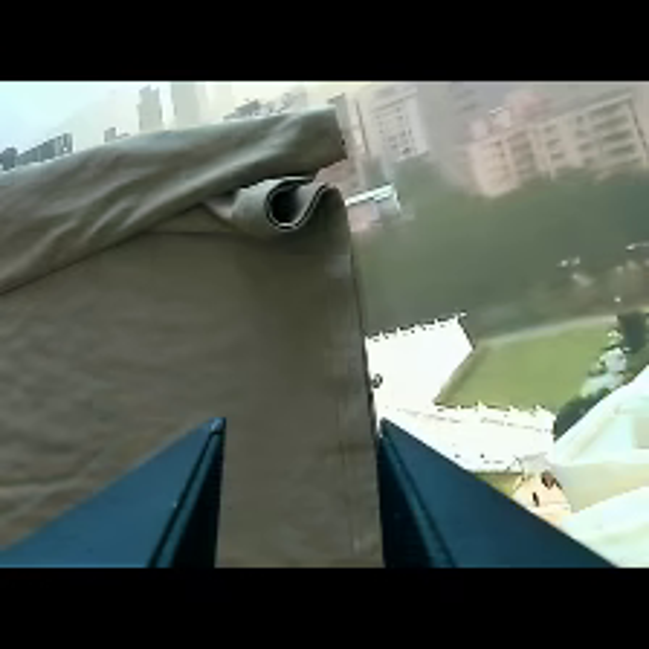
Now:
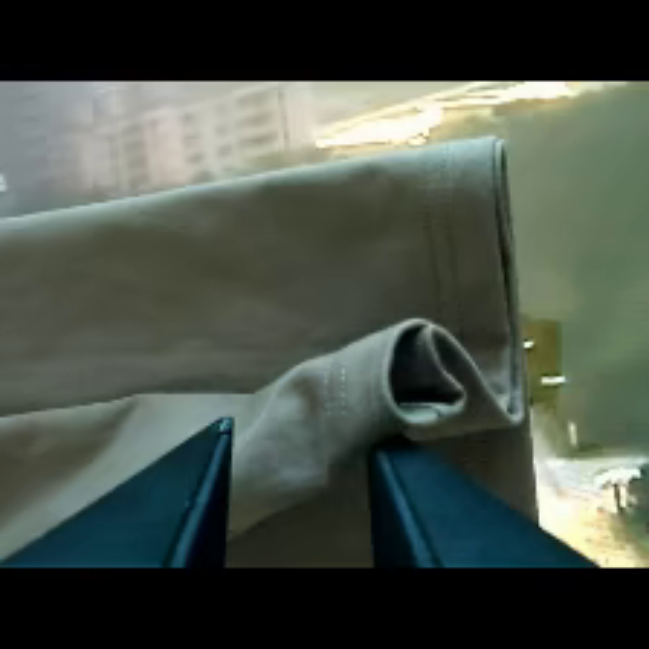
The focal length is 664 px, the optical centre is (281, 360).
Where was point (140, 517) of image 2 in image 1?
on the gripper
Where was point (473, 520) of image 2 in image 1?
on the gripper
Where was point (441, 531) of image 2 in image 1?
on the gripper
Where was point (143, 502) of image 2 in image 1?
on the gripper
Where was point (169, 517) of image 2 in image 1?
on the gripper
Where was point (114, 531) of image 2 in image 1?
on the gripper
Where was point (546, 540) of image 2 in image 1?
on the gripper
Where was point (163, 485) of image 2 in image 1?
on the gripper
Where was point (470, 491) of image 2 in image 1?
on the gripper
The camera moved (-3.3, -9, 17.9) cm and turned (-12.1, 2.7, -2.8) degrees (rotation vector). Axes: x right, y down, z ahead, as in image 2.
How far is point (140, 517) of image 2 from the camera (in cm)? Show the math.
In image 1: it moves with the camera, so can't triangulate
Depth ≈ 14.3 cm
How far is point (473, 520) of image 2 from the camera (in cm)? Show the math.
In image 1: it moves with the camera, so can't triangulate
Depth ≈ 14.2 cm
